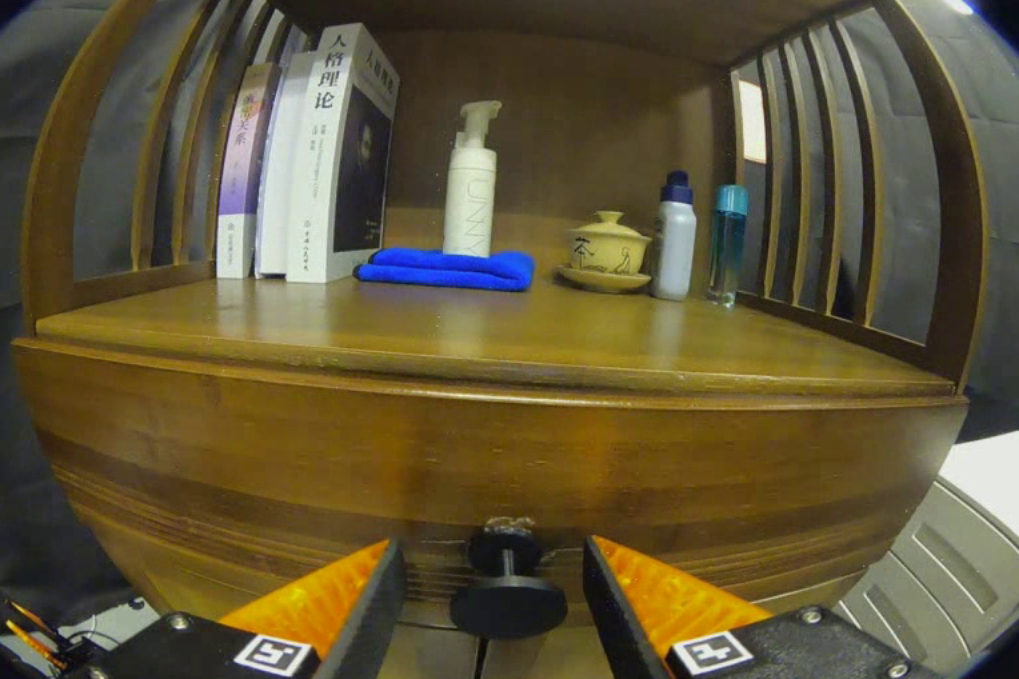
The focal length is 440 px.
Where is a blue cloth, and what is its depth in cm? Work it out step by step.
Position in the image: (404, 266)
Opposite edges: (360, 266), (532, 272)
Size in the image = sqrt((532 - 360)**2 + (272 - 266)**2) = 172 px
Real size ~ 13.7 cm
Distance = focal length * real size / size in the image = 440 * 13.7 / 172 = 35.0 cm
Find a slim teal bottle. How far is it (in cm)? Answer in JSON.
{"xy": [730, 199], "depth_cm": 36.0}
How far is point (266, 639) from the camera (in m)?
0.066
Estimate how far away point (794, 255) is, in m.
0.320
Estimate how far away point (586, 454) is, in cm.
13.4
